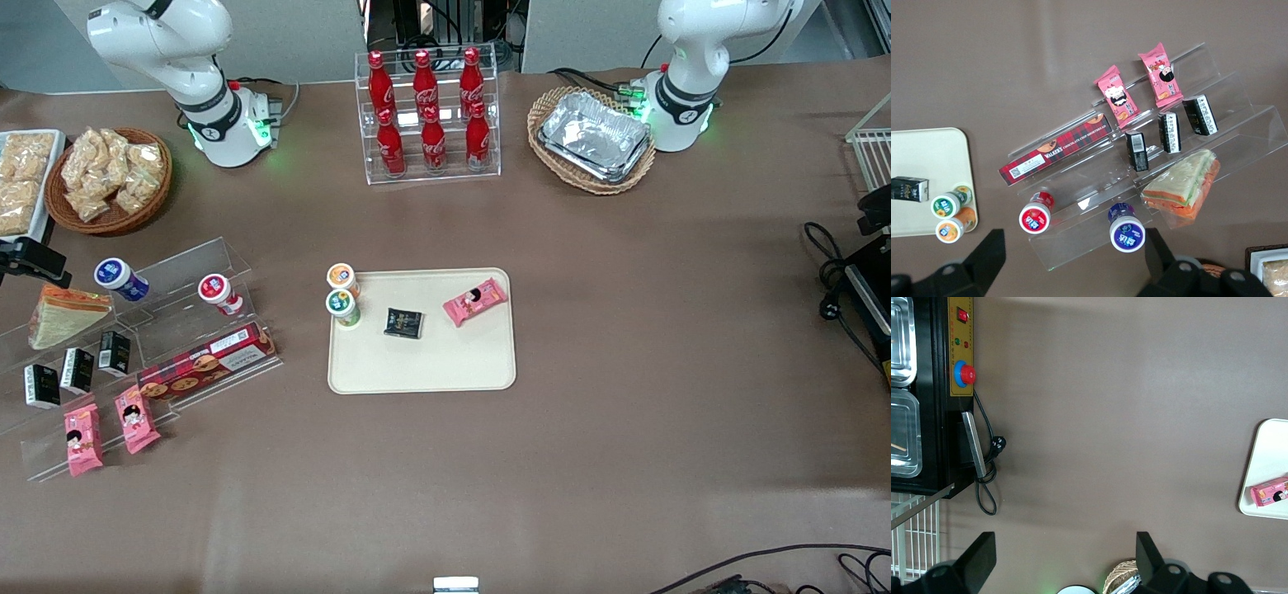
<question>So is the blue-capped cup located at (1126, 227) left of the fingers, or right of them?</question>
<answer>right</answer>
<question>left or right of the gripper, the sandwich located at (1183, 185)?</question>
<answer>right</answer>
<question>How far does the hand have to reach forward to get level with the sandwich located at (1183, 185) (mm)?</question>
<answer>201 millimetres</answer>
